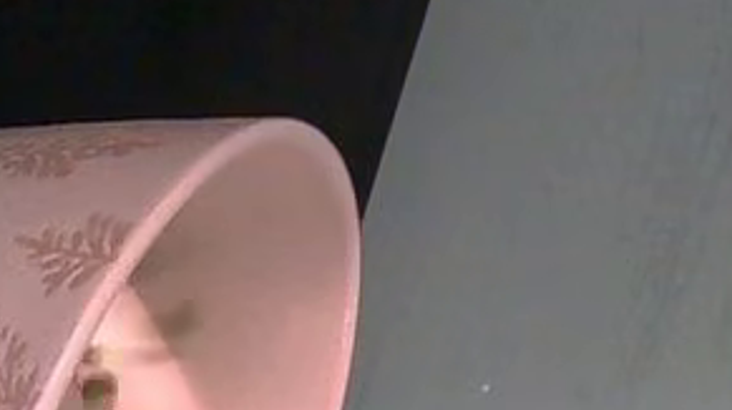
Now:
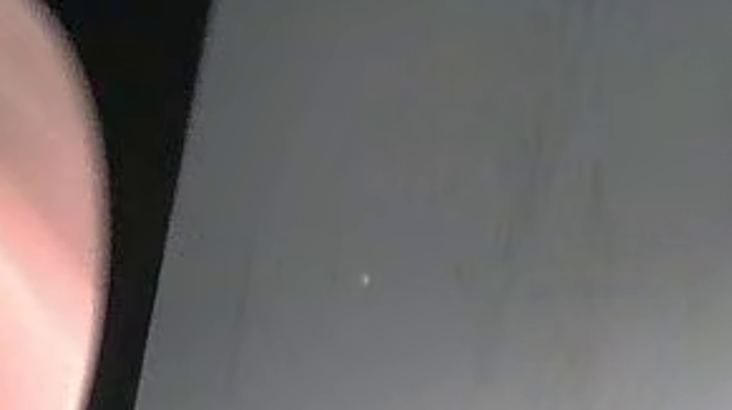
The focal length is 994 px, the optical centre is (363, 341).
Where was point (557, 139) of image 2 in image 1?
[688, 269]
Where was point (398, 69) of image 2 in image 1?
[535, 187]
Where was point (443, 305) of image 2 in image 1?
out of view
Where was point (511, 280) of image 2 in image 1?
[631, 404]
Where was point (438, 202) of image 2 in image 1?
[564, 320]
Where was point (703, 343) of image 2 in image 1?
out of view
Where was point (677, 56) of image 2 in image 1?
out of view
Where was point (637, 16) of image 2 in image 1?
out of view
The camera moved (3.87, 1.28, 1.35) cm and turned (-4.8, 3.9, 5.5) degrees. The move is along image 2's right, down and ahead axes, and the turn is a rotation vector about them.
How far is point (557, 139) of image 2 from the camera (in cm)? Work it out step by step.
Same point in image 1: (688, 269)
Lens distortion: small
With the camera's turn undone = (688, 269) rotated by (4.8, -3.9, -5.5) degrees = (606, 159)
Parallax in x = 606 - 557 = 49 px
Pixels from centre = 606 - 363 = 243 px
Depth = (focal length * move right - pixels from centre * move ahead) / parallax = (994 * 3.87 - 243 * 1.35) / 49 = (3846.78 - 328.05) / 49 = 3518.73 / 49 = 71.8 cm
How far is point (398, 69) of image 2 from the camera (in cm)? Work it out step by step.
Same point in image 1: (535, 187)
Lens distortion: small
With the camera's turn undone = (535, 187) rotated by (4.8, -3.9, -5.5) degrees = (449, 89)
Parallax in x = 449 - 398 = 51 px
Pixels from centre = 449 - 363 = 86 px
Depth = (focal length * move right - pixels from centre * move ahead) / parallax = (994 * 3.87 - 86 * 1.35) / 51 = (3846.78 - 116.1) / 51 = 3730.68 / 51 = 73.2 cm
